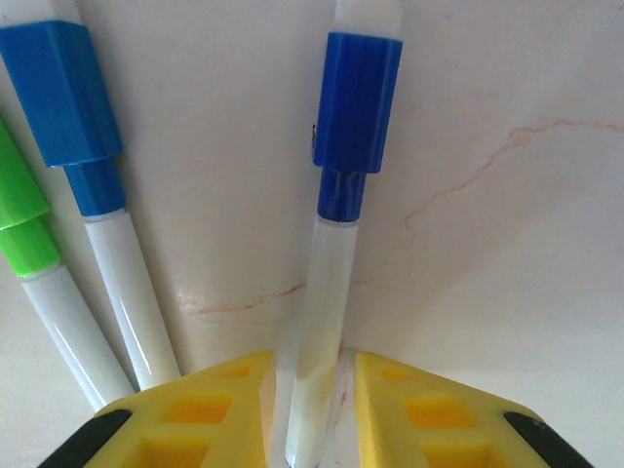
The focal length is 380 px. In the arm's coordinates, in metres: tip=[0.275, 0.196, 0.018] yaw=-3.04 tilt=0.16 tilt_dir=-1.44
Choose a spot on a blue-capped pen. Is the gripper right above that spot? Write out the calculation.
Blue-capped pen: at (322, 283)
Where the gripper would land: (315, 371)
Offset right in the image ≈ 0.001 m
Offset up in the image ≈ 0.024 m
Image right, in the arm's axes = (cos(yaw), sin(yaw)) = (cos(-3.04), sin(-3.04)) = (-0.995, -0.101)
Image up, in the arm's axes = (-sin(yaw), cos(yaw)) = (0.101, -0.995)
Move = offset right × image right + offset up × image up = 0.001 × (-0.995, -0.101) + 0.024 × (0.101, -0.995) = (0.001, -0.024) m
Target = tip + move = (0.275, 0.196) + (0.001, -0.024) = (0.276, 0.172) m
Length of the move = √(0.001² + (-0.024)²) = 0.024 m
Lined up (within 0.02 m)? 0.024 ≥ 0.02, so no
